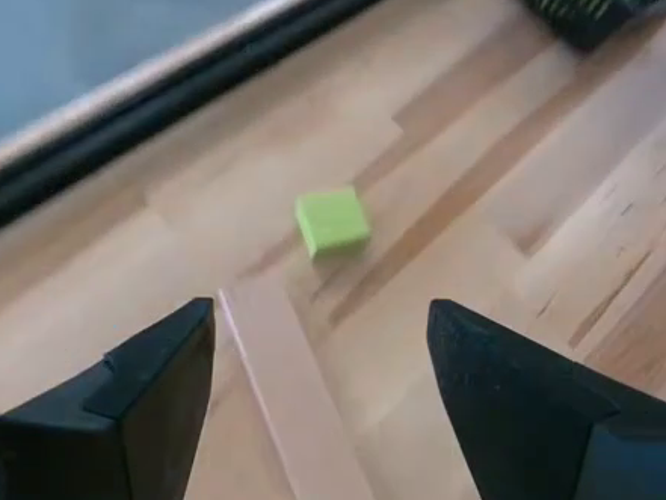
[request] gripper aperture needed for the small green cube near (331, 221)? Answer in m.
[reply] Something like 0.035 m.
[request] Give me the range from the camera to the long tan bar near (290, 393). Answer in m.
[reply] Estimated at 0.221 m.
